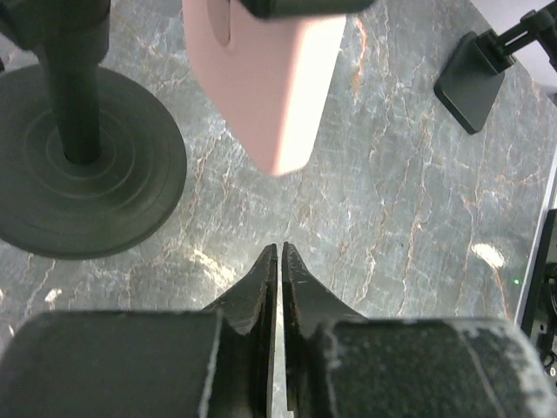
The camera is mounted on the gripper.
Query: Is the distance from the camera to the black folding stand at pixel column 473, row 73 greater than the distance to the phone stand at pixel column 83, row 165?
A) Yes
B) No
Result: A)
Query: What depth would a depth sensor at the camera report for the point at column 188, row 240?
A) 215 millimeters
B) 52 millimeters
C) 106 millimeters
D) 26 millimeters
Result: A)
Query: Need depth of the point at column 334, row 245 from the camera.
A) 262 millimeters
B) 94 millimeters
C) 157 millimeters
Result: A)
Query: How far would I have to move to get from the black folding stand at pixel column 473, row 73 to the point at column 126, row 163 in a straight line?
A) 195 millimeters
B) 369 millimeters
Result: B)
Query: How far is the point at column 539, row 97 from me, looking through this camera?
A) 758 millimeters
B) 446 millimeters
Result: B)
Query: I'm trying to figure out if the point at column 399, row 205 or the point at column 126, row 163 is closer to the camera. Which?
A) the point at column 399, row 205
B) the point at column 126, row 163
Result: B)
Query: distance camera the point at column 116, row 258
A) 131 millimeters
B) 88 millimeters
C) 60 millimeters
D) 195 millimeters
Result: D)
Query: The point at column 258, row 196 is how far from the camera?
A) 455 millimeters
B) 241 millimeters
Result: B)
